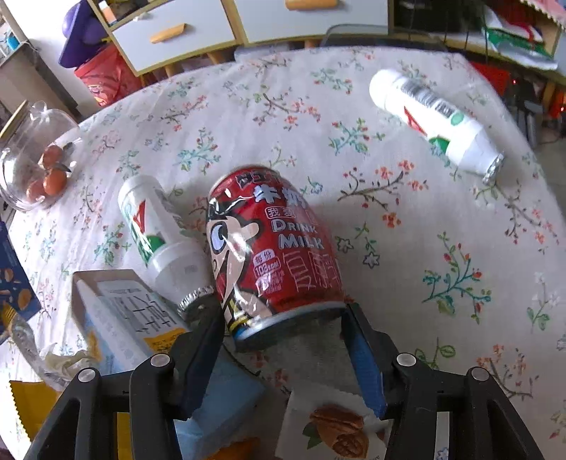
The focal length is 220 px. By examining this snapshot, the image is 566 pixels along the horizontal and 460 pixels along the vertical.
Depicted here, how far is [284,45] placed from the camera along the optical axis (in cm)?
51.4

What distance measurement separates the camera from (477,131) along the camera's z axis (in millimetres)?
108

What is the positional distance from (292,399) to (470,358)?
0.089m

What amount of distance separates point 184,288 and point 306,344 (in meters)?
0.065

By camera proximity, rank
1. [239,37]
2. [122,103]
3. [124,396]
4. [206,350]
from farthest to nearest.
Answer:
[239,37]
[122,103]
[206,350]
[124,396]

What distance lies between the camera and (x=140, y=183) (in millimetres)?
132

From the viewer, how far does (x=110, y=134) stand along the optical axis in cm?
23.0

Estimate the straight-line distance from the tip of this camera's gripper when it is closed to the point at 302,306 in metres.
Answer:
0.050

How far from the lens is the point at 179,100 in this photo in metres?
0.217

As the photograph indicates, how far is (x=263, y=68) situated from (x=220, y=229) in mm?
203

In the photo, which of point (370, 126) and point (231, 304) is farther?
point (370, 126)

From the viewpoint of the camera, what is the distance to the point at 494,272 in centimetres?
9.7

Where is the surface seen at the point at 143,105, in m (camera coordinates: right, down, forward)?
(-0.169, -0.160, 0.237)

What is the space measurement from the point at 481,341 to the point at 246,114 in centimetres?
22.0

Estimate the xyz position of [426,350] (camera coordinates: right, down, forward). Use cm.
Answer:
(6.6, 5.3, 9.2)

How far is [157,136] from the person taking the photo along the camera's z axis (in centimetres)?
19.7

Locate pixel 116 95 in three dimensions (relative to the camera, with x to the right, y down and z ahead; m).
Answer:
(-0.587, -0.500, 0.624)

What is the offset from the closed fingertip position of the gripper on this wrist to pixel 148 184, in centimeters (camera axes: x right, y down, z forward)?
(-8.3, -6.9, 0.4)

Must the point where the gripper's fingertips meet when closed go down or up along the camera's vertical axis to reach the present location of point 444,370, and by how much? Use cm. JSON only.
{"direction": "down", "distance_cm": 2.6}

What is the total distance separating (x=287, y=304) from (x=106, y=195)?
0.645 ft

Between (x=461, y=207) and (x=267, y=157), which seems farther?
(x=267, y=157)

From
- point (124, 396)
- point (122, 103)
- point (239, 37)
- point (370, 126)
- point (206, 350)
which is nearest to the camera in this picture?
point (124, 396)

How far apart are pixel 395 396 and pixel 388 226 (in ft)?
0.283

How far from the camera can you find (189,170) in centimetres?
16.7

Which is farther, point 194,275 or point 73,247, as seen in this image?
point 73,247

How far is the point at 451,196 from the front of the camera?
0.120 meters

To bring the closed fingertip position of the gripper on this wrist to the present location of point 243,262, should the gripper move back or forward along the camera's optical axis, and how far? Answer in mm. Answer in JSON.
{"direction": "back", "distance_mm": 41}
